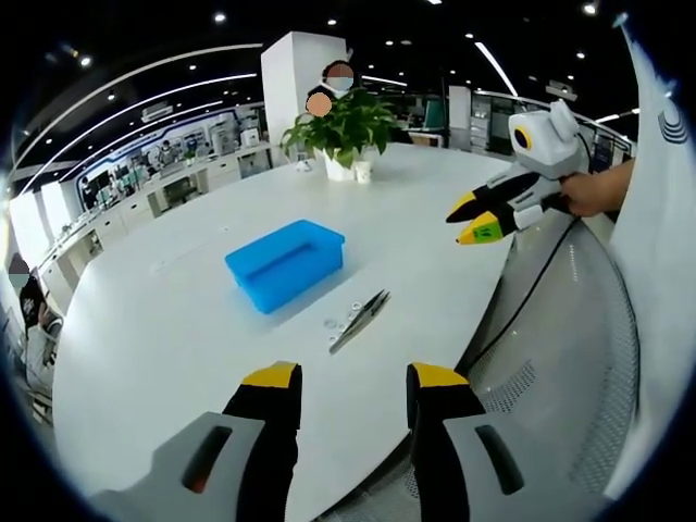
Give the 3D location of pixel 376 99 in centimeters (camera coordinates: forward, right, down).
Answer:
(63.3, 8.4, -55.1)

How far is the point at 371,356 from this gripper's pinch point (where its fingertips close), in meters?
0.134

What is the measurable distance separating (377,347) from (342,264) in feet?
0.537

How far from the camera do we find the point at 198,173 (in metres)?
2.516

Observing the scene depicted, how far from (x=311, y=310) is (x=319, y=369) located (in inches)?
3.63

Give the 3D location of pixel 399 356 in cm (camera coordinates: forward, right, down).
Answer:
(23.7, 5.3, 10.5)

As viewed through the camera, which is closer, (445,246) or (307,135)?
(445,246)

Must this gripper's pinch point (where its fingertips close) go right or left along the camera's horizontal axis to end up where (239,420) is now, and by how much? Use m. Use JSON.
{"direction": "left", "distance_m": 0.041}

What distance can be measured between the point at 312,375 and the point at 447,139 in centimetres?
200.7

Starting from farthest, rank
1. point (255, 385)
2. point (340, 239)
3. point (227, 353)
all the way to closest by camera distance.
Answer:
point (340, 239), point (227, 353), point (255, 385)

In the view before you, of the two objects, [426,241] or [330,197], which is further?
[330,197]

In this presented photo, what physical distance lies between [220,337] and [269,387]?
24.0cm

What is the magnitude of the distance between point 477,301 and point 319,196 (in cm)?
54.4

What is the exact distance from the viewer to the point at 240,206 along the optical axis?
0.693 metres

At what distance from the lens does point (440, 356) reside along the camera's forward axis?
0.229 meters

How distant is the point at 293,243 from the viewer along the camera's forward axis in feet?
1.377

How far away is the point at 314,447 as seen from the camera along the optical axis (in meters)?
0.156

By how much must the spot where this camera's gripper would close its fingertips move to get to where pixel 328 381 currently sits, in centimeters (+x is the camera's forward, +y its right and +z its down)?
(10.2, -2.8, 6.6)

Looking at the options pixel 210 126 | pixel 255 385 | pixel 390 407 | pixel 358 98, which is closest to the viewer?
pixel 255 385

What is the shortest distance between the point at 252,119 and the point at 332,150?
507.5cm

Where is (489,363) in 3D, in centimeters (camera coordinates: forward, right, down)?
(20.9, 15.7, 11.6)

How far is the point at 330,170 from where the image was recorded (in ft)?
2.654

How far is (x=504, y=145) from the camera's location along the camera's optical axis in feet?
13.359

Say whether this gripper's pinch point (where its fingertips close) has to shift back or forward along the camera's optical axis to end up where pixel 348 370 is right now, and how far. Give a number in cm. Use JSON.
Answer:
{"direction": "forward", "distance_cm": 11.2}

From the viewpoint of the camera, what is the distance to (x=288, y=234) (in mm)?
408

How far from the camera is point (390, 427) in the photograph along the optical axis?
0.170 m
